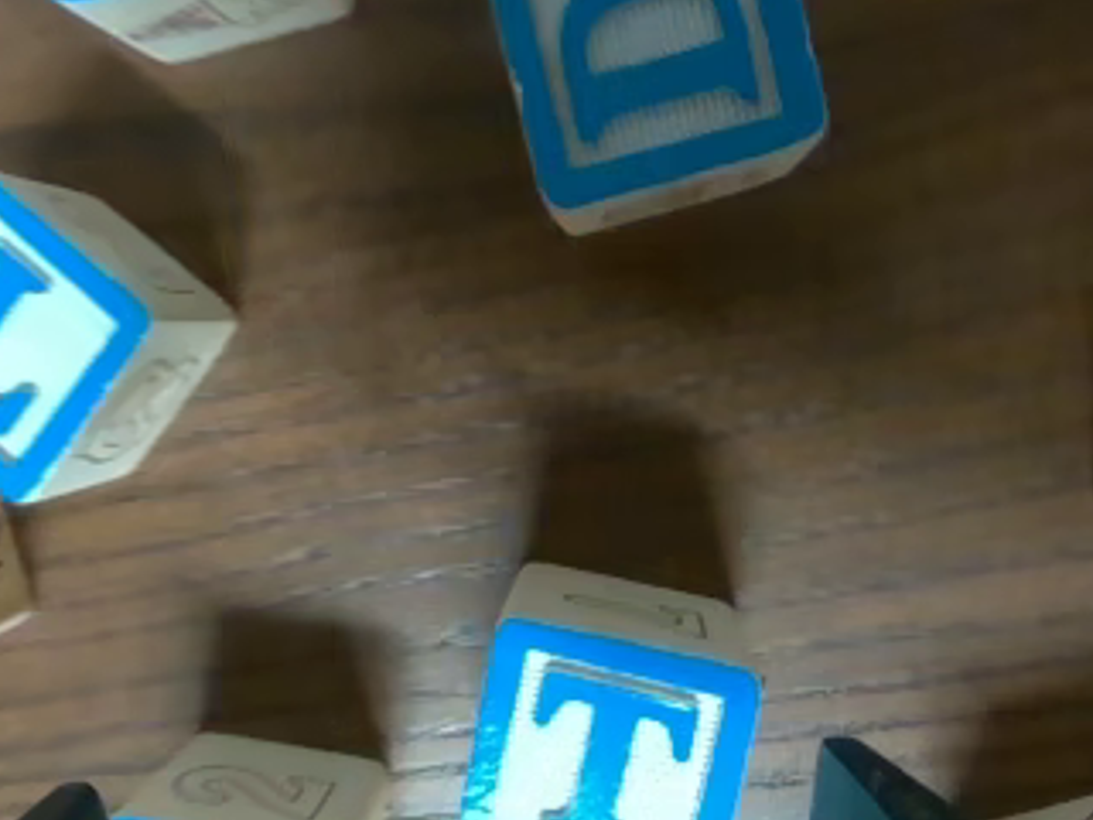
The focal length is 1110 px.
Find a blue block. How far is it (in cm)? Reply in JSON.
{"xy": [619, 719], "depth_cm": 12.4}
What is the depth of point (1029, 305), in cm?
14.0
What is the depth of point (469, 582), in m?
0.16
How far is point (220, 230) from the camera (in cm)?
15.7
